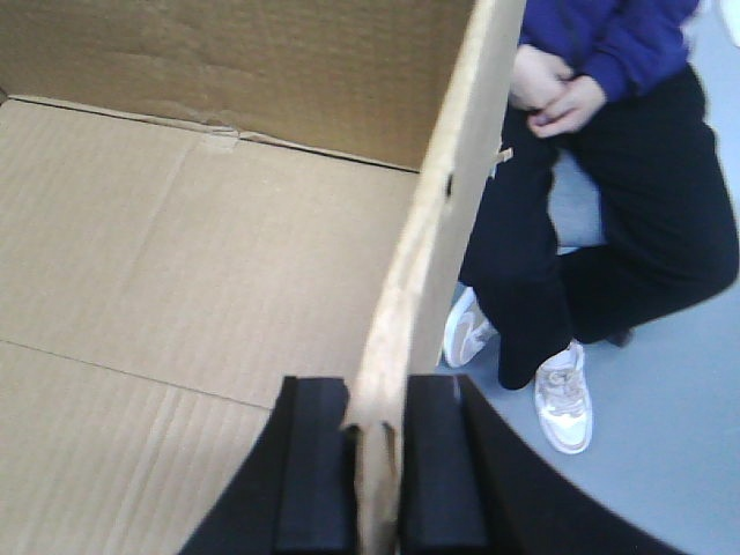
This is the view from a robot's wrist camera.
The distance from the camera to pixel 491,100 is 19.2 centimeters.
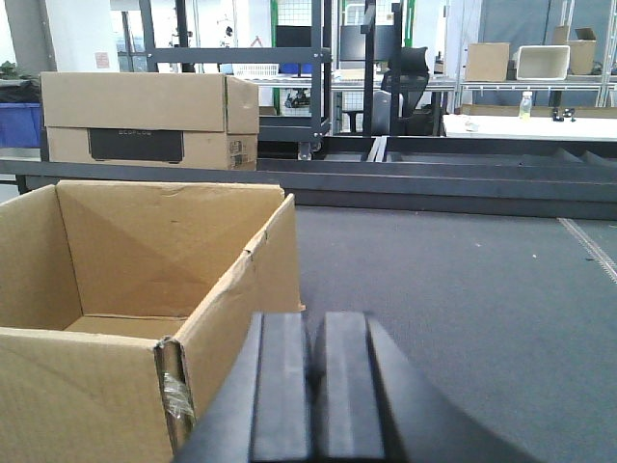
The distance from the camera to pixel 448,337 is 60.5 centimeters.
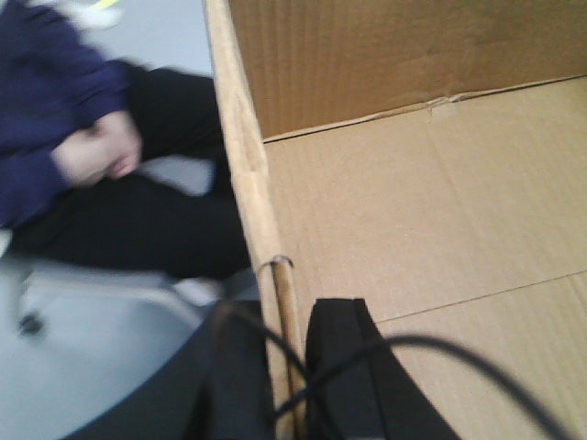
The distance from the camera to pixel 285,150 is 33.6 centimeters.
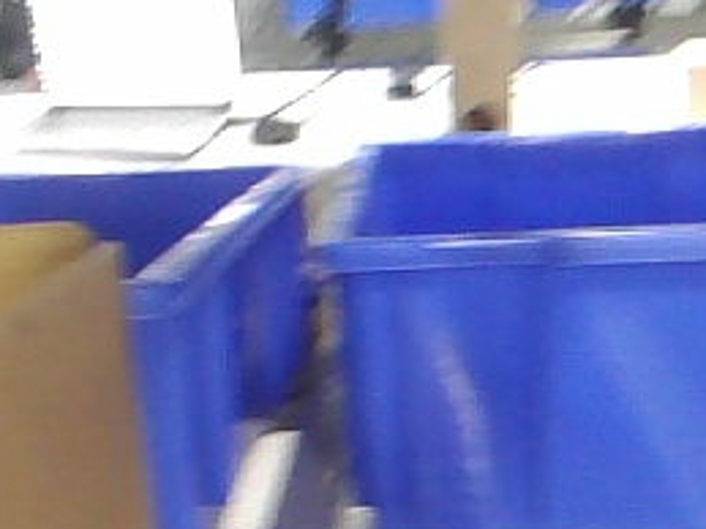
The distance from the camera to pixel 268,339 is 87.0 centimeters.
